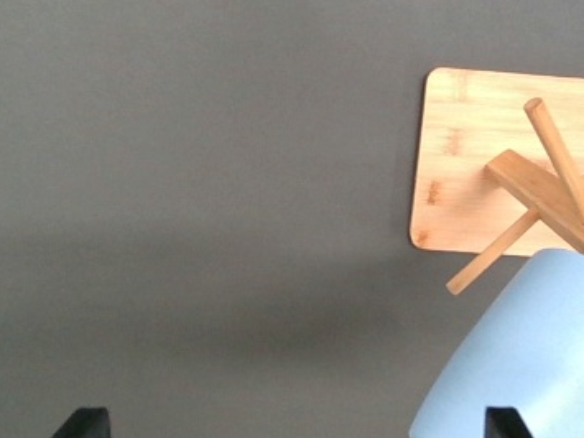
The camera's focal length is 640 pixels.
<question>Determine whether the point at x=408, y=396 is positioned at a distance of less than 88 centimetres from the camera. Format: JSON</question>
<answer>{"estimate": true}</answer>
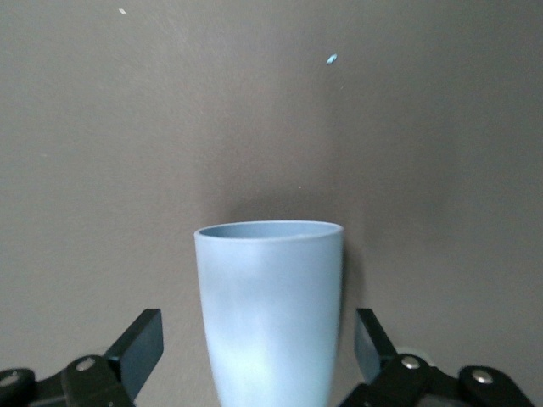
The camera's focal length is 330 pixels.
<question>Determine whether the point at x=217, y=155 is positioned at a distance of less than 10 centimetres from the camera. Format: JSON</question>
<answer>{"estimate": false}</answer>
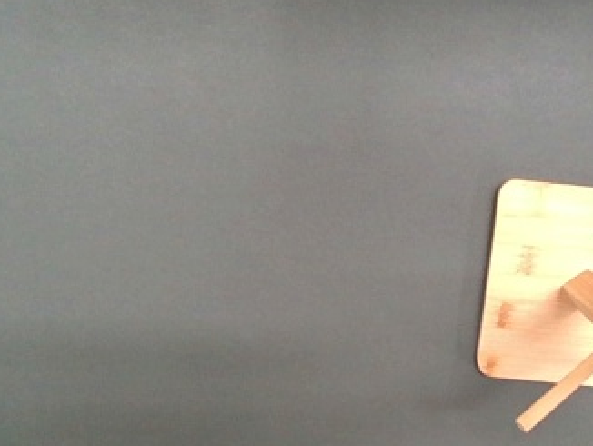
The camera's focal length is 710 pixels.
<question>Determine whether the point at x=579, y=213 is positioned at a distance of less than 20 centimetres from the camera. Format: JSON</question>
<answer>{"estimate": false}</answer>
